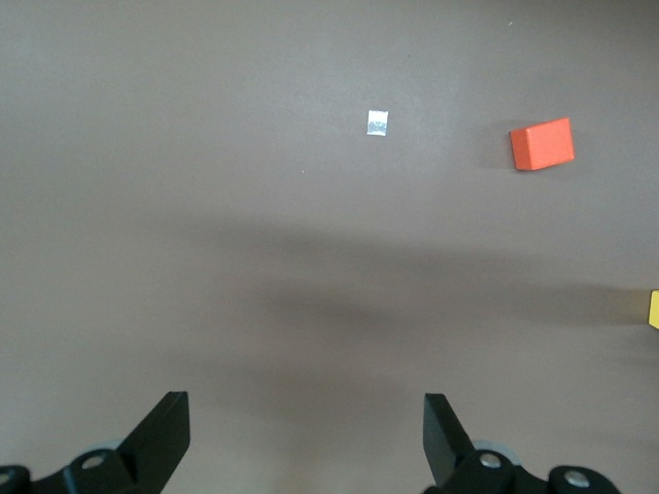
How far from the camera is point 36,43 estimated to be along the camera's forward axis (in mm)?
497

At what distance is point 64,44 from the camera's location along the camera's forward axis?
0.495 m

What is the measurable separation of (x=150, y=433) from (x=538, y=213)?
52.7cm

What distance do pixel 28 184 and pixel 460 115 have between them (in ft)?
1.906

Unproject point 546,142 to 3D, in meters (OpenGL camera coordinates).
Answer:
(0.246, 0.126, -0.457)

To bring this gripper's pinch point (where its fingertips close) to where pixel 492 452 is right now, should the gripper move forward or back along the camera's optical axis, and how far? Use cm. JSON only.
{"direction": "back", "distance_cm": 5.7}

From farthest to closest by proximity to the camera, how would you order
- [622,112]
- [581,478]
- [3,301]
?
[3,301], [622,112], [581,478]

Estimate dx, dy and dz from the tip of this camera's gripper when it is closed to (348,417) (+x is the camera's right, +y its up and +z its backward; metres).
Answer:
(0.034, -0.188, -0.436)

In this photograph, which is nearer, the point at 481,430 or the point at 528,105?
the point at 528,105

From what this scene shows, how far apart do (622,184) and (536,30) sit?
0.223 m

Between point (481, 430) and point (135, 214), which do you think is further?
point (481, 430)

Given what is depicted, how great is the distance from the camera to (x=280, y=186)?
1.724ft

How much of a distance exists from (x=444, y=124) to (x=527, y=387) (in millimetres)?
394

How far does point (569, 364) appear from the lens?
567 mm

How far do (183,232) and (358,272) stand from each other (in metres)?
0.246

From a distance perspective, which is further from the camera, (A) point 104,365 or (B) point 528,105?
(A) point 104,365

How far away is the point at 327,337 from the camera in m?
0.571

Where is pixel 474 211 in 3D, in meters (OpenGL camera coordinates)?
(0.186, 0.053, -0.524)

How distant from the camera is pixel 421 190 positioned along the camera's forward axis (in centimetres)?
52.0

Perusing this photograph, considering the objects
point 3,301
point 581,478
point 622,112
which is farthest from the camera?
point 3,301

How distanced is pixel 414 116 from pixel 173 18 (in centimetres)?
32.0

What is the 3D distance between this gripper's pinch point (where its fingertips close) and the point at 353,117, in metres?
0.411

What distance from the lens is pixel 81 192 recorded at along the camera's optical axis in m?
0.537

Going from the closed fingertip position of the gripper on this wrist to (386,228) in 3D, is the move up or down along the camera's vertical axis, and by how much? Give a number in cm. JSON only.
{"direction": "up", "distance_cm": 9.2}

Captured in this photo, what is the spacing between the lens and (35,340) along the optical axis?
59.1 centimetres

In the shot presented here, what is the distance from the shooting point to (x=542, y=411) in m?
0.585

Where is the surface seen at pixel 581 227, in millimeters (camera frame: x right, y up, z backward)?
(328, 31, -523)
